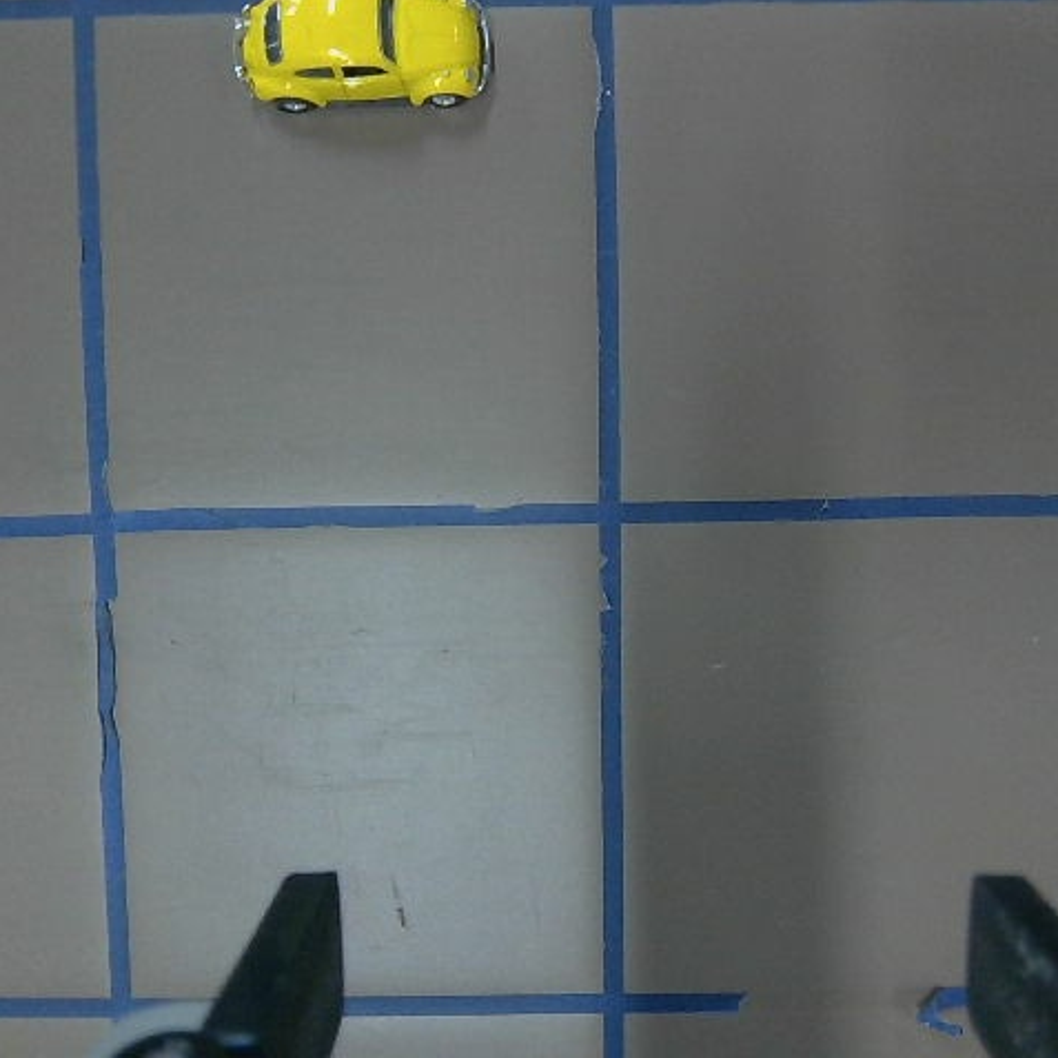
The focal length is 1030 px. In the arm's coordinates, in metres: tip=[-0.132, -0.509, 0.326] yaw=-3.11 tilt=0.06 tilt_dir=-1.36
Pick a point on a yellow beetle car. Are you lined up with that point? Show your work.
Yellow beetle car: at (311, 49)
Where the gripper would land: (600, 613)
Error right in the picture ≈ -0.126 m
Error up in the picture ≈ 0.254 m
Picture right, in the arm's axes = (cos(yaw), sin(yaw)) = (cos(-3.11), sin(-3.11)) = (-1.000, -0.032)
Picture up, in the arm's axes = (-sin(yaw), cos(yaw)) = (0.032, -1.000)
Move = error right × picture right + error up × picture up = -0.126 × (-1.000, -0.032) + 0.254 × (0.032, -1.000) = (0.134, -0.250) m
New position = tip + move = (-0.132, -0.509) + (0.134, -0.250) = (0.002, -0.759) m
Distance to move = √(0.134² + (-0.250)²) = 0.284 m
Lined up (within 0.02 m)? 0.284 ≥ 0.02, so no
